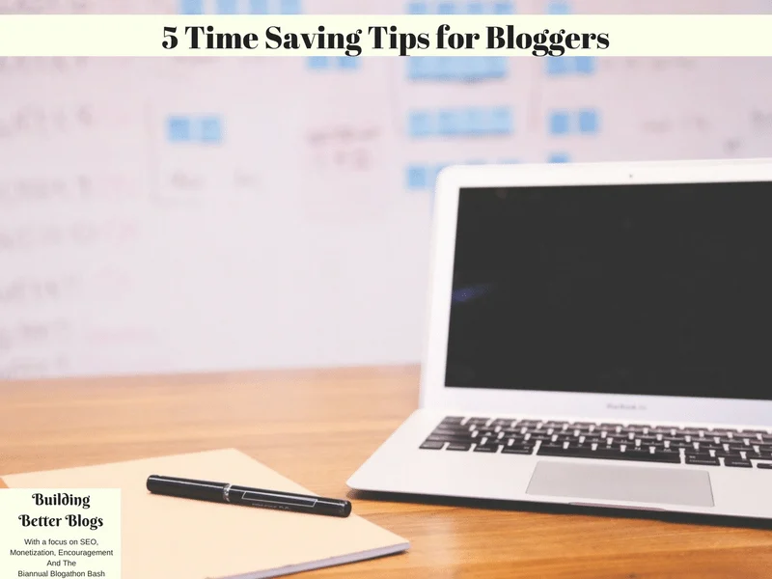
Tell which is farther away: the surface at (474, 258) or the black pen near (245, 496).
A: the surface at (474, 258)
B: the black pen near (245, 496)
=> A
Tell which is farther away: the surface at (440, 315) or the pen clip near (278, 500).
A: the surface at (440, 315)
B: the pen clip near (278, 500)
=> A
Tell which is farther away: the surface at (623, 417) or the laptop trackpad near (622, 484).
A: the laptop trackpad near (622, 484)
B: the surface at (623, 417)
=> B
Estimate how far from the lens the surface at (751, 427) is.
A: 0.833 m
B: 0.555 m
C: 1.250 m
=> A
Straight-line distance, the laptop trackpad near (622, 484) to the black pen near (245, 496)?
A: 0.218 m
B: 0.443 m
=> A
